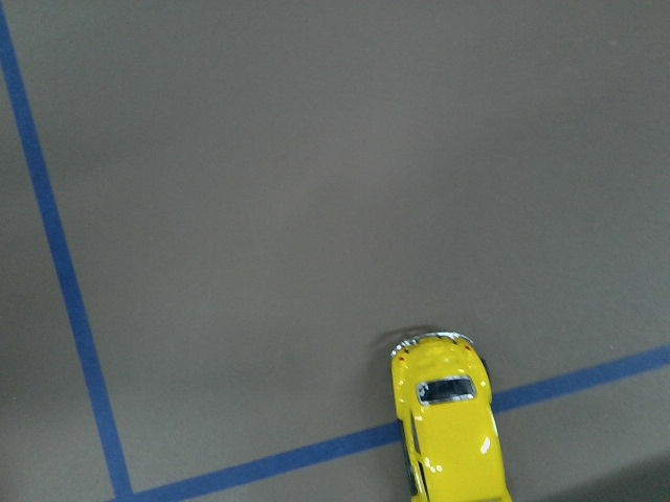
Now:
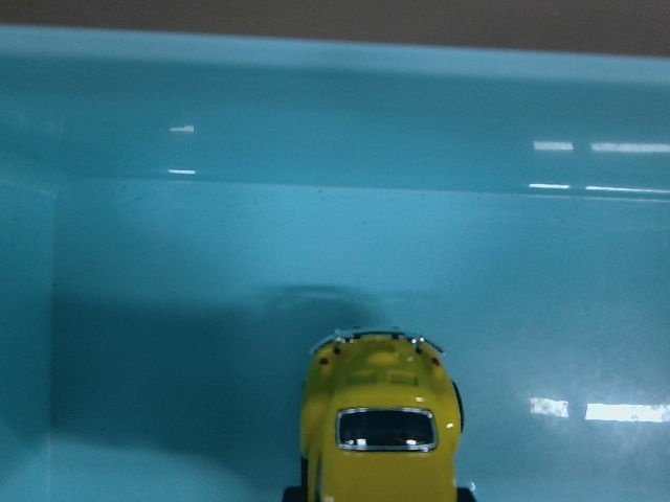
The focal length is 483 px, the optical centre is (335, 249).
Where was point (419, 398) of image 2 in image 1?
moved
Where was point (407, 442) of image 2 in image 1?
moved
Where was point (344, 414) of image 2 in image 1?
moved
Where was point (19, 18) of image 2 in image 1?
out of view
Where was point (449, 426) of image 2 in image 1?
moved
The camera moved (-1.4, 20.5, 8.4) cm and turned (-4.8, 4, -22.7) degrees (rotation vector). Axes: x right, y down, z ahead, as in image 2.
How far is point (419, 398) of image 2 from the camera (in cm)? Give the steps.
Match in image 1: it moved, so can't triangulate
Depth by eye ≈ 11.4 cm
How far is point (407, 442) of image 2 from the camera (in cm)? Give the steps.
Match in image 1: it moved, so can't triangulate
Depth by eye ≈ 11.0 cm
